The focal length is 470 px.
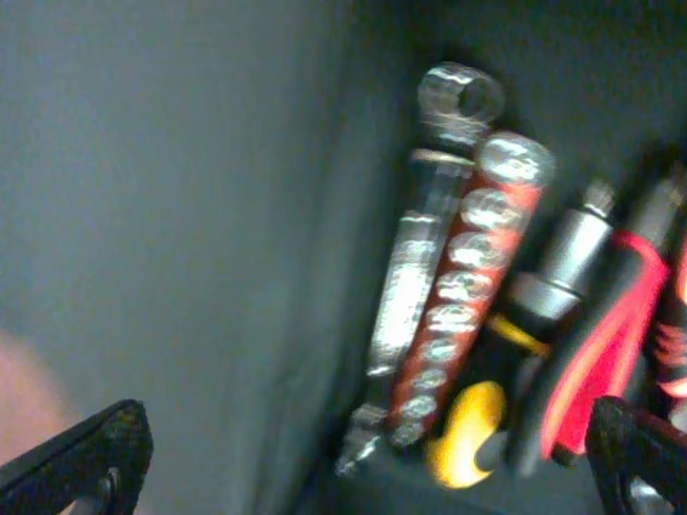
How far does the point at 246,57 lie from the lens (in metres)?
0.189

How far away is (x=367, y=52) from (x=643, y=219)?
116mm

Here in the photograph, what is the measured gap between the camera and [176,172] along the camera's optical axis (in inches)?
8.30

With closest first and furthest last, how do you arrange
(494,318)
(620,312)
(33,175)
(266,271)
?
1. (620,312)
2. (494,318)
3. (266,271)
4. (33,175)

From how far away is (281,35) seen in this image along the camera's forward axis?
18.2cm

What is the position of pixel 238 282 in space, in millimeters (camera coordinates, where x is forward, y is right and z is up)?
(215, -47, -11)

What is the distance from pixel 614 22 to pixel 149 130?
187mm

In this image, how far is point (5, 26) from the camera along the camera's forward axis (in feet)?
0.715

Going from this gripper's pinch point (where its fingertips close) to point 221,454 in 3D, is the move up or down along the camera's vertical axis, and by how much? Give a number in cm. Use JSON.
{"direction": "down", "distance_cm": 6.8}

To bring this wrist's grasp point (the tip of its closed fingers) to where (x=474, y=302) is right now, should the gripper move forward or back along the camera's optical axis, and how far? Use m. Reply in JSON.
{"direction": "forward", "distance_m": 0.074}

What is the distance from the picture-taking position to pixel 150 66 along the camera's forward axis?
7.95 inches

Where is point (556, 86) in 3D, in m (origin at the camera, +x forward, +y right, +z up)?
(0.157, 0.074, 0.060)

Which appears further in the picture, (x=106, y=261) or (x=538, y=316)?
(x=106, y=261)

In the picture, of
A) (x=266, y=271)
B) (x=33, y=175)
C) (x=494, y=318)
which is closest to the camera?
(x=494, y=318)

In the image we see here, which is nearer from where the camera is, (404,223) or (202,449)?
(404,223)

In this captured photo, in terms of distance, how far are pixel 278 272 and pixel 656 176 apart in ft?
0.496

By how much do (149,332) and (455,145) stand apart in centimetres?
17.3

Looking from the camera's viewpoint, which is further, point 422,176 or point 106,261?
point 106,261

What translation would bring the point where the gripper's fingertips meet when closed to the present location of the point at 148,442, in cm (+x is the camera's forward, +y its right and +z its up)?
(0.4, -4.6, -0.5)

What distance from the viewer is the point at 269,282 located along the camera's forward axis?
0.688ft

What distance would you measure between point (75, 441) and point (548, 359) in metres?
0.139

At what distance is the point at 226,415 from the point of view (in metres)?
0.236

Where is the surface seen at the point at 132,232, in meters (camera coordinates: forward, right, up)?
(0.225, -0.099, 0.012)

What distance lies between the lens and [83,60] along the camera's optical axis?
0.692 ft

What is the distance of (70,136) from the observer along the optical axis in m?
0.222

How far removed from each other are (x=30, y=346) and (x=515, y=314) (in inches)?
10.07

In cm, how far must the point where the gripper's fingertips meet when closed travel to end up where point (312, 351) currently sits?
11.7
